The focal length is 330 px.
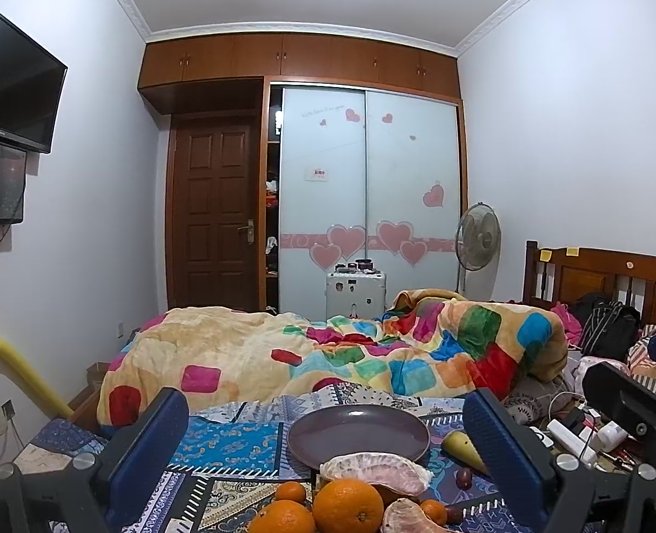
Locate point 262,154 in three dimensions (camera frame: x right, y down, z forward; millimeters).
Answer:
(-450, -782, 2186)

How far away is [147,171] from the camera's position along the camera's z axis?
241.4 centimetres

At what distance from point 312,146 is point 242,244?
3.422ft

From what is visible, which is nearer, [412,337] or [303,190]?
[412,337]

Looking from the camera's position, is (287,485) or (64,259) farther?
(64,259)

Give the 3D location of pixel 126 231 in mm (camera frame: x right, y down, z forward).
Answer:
(-1448, -284, 2073)

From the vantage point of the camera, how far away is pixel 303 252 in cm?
230.1

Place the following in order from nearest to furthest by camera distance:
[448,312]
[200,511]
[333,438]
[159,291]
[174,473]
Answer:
[200,511] < [174,473] < [333,438] < [448,312] < [159,291]

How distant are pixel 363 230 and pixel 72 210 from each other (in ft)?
6.135

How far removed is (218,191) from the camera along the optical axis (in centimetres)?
273.6

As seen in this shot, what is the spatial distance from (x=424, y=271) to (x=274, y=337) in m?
1.654

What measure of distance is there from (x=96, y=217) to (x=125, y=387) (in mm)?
1454

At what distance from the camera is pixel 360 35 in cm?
216.2

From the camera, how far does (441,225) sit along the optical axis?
2398mm

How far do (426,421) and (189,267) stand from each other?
8.786ft

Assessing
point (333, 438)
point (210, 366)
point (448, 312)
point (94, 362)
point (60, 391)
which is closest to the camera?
point (333, 438)

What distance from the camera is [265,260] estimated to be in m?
2.267

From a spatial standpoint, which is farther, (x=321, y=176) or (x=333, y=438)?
(x=321, y=176)

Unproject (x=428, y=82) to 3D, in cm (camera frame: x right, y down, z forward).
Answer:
(80.1, -149.2, 230.1)

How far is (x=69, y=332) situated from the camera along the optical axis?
4.251 feet

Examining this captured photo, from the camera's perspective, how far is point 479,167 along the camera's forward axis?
2217 mm

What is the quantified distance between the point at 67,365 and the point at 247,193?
198.4 centimetres

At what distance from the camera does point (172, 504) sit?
26.5 centimetres
